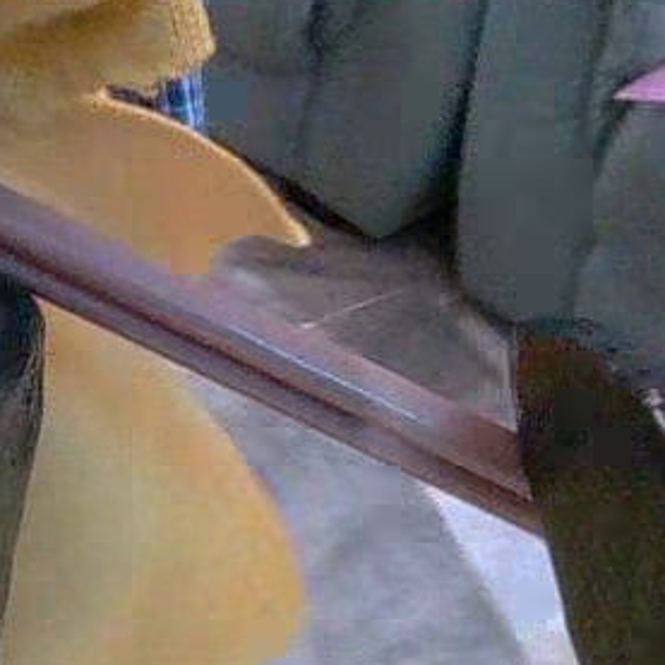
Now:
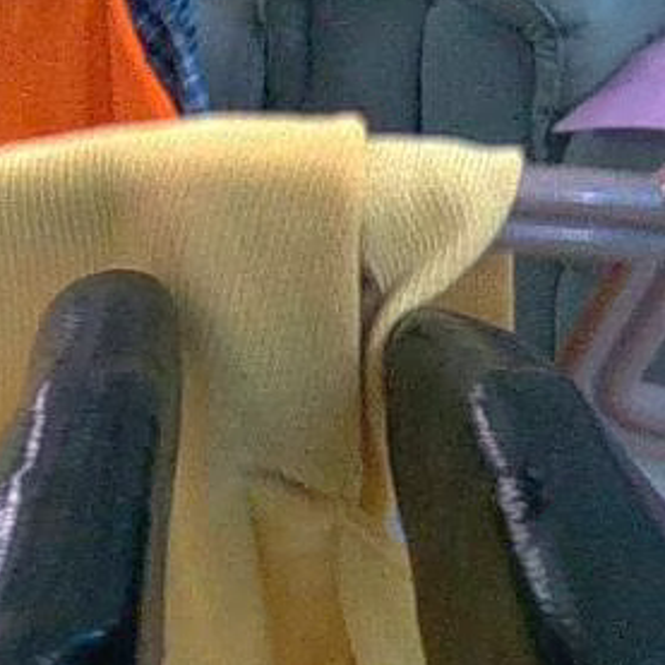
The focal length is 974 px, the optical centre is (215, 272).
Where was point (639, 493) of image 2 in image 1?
on the gripper
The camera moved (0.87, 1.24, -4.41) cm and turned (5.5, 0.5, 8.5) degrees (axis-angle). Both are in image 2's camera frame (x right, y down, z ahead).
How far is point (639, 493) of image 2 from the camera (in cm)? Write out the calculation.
Match in image 1: it moves with the camera, so can't triangulate
Estimated depth ≈ 6.7 cm
